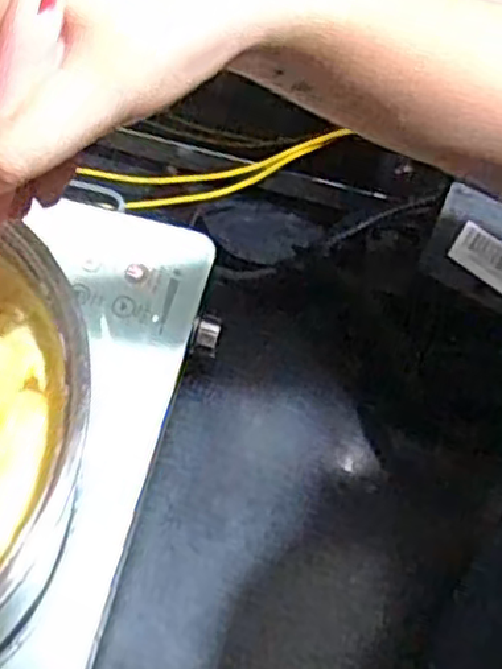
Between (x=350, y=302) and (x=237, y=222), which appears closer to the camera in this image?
(x=350, y=302)

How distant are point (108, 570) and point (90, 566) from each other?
0.035ft

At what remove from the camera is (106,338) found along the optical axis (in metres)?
0.549

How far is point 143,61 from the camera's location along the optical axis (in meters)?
0.256

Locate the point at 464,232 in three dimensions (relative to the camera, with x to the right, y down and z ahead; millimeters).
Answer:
(128, -63, 549)

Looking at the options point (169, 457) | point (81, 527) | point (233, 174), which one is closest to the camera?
point (81, 527)

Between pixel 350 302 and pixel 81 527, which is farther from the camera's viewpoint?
pixel 350 302

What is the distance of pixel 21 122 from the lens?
0.815 feet

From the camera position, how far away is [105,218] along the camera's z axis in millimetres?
592

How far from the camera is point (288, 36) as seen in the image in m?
0.277

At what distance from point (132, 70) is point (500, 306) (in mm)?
351

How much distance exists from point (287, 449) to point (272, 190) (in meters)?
0.196

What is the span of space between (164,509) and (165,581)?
41 mm

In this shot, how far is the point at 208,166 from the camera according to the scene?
0.646 meters

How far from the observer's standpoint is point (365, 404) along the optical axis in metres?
0.606

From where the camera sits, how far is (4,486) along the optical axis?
1.297ft

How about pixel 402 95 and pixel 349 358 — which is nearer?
pixel 402 95

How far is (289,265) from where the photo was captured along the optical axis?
61.7 centimetres

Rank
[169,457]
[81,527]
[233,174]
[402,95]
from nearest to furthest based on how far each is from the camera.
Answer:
[402,95], [81,527], [169,457], [233,174]

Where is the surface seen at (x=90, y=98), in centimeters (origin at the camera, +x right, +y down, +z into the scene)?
(-4.8, -7.1, 25.3)

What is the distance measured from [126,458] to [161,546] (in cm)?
6.0

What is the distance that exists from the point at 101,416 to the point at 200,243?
132 mm

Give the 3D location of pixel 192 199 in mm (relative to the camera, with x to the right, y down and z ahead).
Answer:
(-44, -102, 656)
